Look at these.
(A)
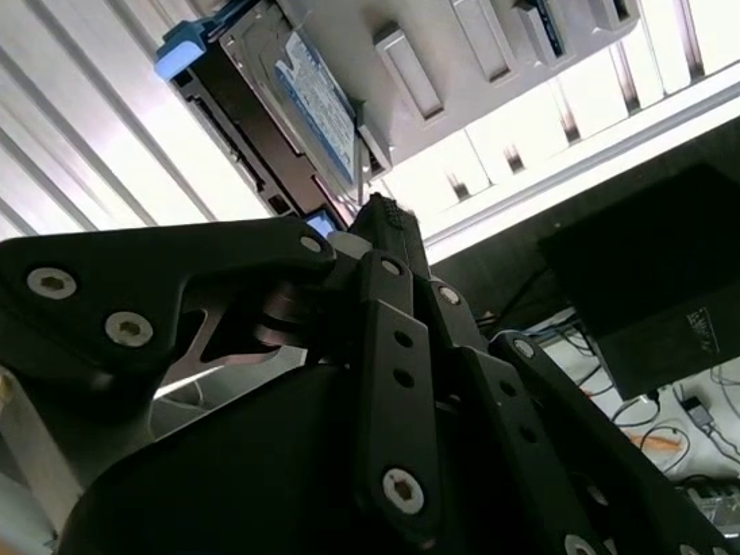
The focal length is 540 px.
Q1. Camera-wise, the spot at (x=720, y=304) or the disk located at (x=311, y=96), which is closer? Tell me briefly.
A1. It's the disk located at (x=311, y=96).

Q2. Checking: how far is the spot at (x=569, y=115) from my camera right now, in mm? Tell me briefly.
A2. The camera is 343 mm from the spot at (x=569, y=115).

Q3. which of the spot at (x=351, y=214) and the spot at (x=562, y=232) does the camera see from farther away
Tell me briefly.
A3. The spot at (x=562, y=232) is the more distant one.

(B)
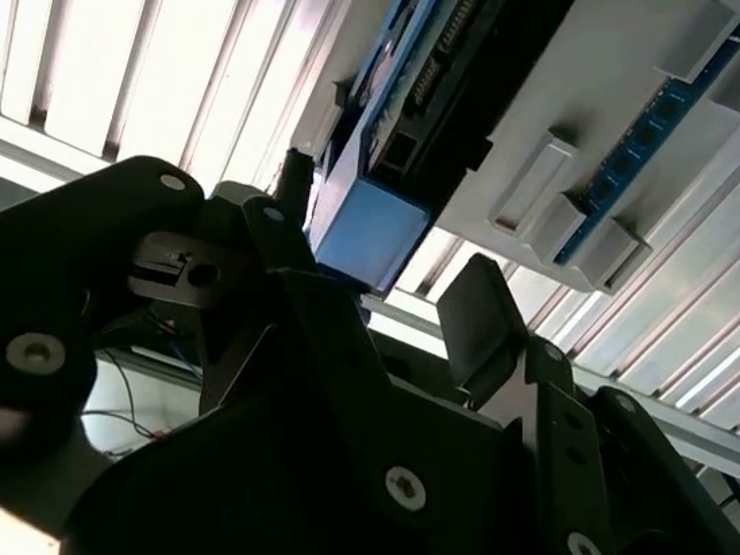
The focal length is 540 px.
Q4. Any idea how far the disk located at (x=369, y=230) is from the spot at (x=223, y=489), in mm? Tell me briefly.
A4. About 87 mm apart.

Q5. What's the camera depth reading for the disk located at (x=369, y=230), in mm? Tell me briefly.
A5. About 139 mm from the camera.

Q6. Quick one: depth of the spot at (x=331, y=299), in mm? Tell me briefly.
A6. It's roughly 88 mm from the lens.

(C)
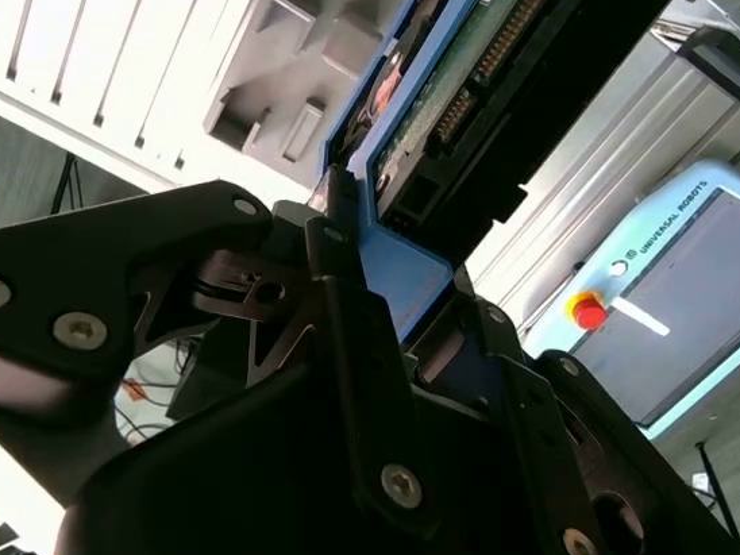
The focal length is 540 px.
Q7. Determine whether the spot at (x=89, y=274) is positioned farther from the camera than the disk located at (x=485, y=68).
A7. Nope.

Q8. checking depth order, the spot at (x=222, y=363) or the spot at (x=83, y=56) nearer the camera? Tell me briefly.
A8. Should be the spot at (x=83, y=56).

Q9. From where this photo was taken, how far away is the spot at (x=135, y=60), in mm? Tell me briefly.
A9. Roughly 443 mm from the viewpoint.

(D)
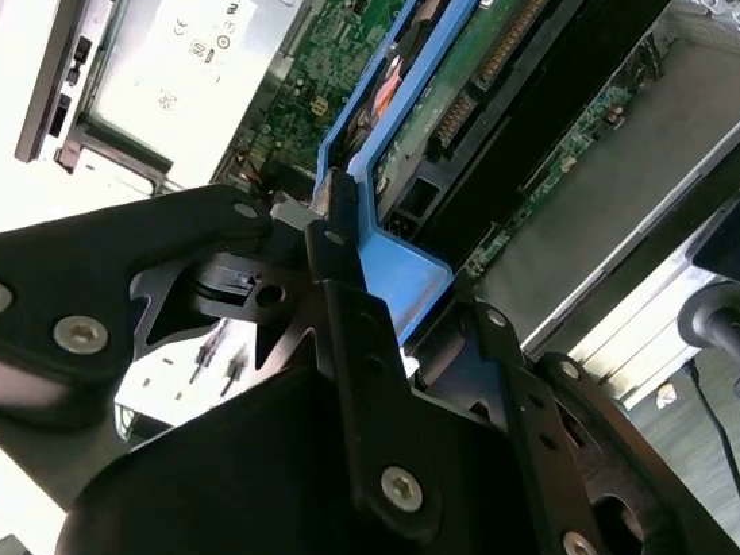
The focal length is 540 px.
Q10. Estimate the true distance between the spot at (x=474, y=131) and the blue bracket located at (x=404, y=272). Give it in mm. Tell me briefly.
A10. My estimate is 37 mm.

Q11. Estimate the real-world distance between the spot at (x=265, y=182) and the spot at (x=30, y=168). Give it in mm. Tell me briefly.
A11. Approximately 151 mm.

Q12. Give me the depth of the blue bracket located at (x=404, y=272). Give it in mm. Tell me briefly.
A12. The blue bracket located at (x=404, y=272) sits about 128 mm away.

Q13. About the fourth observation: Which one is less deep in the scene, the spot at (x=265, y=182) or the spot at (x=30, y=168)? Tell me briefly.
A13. The spot at (x=30, y=168), by the look of it.

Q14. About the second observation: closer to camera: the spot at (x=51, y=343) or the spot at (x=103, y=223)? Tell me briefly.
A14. That would be the spot at (x=51, y=343).

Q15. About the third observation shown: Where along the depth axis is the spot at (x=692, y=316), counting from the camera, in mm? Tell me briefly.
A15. Depth: 552 mm.

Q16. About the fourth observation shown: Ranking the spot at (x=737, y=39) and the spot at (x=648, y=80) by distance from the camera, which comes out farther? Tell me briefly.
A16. My answer is the spot at (x=648, y=80).

